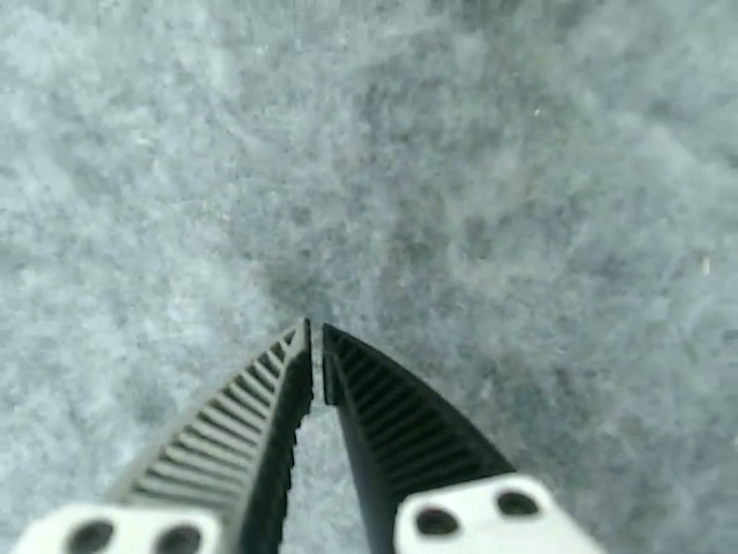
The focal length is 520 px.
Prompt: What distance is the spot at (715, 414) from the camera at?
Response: ~13.1 centimeters

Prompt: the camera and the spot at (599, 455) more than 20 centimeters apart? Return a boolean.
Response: false

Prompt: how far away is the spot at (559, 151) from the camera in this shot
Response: ~11.8 centimeters

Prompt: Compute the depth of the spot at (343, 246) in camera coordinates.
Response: ~12.2 centimeters

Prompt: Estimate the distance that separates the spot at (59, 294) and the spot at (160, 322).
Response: ~2.5 centimeters

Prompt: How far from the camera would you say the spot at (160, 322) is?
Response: ~12.7 centimeters

